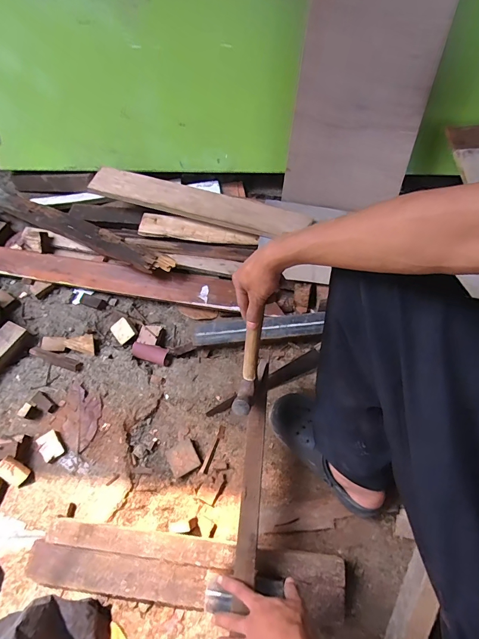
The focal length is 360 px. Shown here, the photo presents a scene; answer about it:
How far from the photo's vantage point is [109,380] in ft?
2.812

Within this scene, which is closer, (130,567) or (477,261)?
(477,261)

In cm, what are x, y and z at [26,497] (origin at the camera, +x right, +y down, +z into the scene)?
(-44.1, 36.9, 73.7)

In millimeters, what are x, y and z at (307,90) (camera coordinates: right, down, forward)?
(168, -568, 884)

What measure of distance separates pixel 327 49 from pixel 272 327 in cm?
68.3

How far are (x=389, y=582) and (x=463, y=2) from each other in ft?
4.269

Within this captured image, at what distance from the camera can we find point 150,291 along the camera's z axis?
0.927 m

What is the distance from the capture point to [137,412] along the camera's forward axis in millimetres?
816

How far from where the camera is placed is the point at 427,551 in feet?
1.289

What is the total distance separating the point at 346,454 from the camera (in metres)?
0.611

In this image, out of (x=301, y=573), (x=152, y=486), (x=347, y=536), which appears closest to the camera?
(x=301, y=573)

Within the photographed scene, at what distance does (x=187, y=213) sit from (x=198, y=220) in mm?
36

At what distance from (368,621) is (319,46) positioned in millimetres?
1201

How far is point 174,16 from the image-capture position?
93.1 centimetres

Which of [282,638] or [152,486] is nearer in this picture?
[282,638]

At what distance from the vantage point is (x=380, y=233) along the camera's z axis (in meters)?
0.353

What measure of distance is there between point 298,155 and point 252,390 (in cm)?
73.2

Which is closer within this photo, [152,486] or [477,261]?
[477,261]

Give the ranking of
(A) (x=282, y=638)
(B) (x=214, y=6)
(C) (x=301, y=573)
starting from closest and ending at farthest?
(A) (x=282, y=638) → (C) (x=301, y=573) → (B) (x=214, y=6)

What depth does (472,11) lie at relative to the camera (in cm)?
90.8

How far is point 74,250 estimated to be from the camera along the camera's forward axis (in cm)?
102.1

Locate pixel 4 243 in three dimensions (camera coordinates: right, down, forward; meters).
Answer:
(-0.698, -0.226, 1.056)

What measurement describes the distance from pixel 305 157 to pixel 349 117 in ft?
0.486
